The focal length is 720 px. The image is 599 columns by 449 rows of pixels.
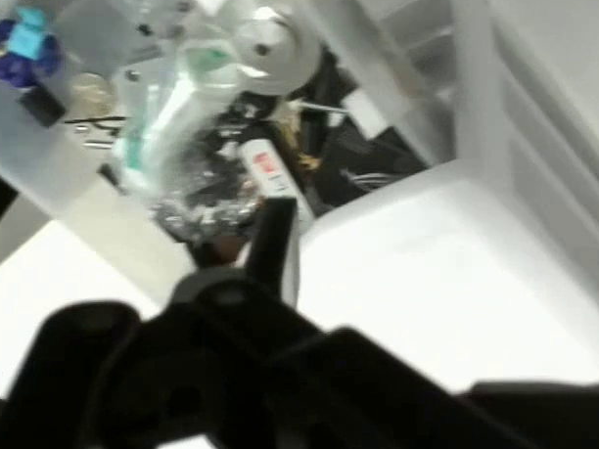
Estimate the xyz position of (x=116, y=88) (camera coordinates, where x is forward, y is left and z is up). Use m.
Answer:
(0.303, 0.075, 0.057)

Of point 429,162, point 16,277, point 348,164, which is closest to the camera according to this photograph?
point 429,162

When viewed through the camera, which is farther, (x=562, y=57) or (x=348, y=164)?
(x=562, y=57)

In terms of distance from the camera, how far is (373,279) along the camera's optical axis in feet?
0.92

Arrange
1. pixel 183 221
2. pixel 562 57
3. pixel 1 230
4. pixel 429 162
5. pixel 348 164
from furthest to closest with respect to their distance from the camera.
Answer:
1. pixel 1 230
2. pixel 562 57
3. pixel 183 221
4. pixel 348 164
5. pixel 429 162

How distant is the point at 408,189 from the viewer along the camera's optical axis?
252 millimetres

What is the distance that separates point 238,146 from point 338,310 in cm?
8.0

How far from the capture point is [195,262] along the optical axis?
1.152 ft

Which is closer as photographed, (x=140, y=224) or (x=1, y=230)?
(x=140, y=224)

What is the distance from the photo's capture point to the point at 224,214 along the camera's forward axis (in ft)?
1.10

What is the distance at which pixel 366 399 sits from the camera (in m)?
0.09

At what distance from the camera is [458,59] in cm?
30.2

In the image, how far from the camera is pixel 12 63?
0.30 meters

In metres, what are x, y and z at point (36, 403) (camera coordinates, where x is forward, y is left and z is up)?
(0.095, 0.033, -0.022)

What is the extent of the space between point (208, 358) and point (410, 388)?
38 millimetres

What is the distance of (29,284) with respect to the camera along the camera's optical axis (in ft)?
1.93

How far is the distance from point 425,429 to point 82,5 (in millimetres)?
262

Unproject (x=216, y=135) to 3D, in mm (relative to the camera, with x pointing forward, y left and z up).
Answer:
(303, 34, 37)

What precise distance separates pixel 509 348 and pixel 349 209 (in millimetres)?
96

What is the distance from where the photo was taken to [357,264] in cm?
27.6

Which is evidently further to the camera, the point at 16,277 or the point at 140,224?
the point at 16,277

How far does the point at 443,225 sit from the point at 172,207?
5.43 inches

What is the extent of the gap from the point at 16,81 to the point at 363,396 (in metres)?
0.27
